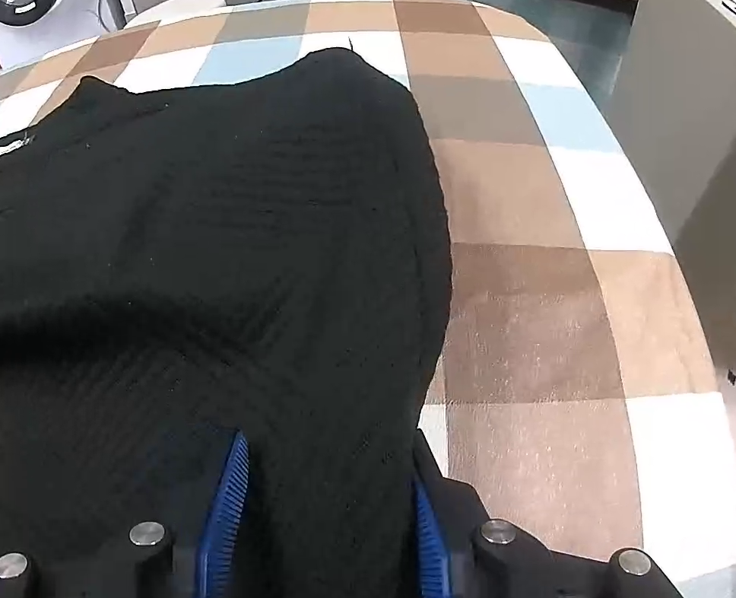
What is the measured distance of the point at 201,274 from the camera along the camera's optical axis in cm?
14.7

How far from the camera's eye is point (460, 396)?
5.70 inches

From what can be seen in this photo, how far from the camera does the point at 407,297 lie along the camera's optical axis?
13.9 cm

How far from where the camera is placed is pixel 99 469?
0.114 m

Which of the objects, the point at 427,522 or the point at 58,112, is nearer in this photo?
the point at 427,522

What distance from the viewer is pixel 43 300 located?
0.445 feet

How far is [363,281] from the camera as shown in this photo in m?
0.143

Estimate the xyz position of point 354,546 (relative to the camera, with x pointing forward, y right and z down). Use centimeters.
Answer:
(10.0, -0.2, 5.9)

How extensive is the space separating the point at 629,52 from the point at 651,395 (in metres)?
0.674

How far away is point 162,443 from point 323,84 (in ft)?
0.540

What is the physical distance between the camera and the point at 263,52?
28.0 centimetres

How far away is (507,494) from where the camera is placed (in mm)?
127

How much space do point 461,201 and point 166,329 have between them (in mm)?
129

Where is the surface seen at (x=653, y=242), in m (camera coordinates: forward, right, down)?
(0.186, 0.133, -0.028)

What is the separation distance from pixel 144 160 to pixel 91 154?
42 mm

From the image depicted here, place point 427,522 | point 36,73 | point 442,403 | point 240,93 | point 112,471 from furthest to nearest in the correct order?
point 36,73 > point 240,93 > point 442,403 > point 112,471 > point 427,522

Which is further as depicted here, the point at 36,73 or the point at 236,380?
the point at 36,73

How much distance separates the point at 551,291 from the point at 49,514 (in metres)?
0.190

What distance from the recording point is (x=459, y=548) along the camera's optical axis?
73 millimetres

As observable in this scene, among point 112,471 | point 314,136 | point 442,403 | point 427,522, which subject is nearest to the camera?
point 427,522

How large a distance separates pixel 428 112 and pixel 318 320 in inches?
5.92

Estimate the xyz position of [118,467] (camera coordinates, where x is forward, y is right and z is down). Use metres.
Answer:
(0.115, -0.072, 0.049)

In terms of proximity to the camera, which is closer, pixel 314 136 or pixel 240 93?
pixel 314 136
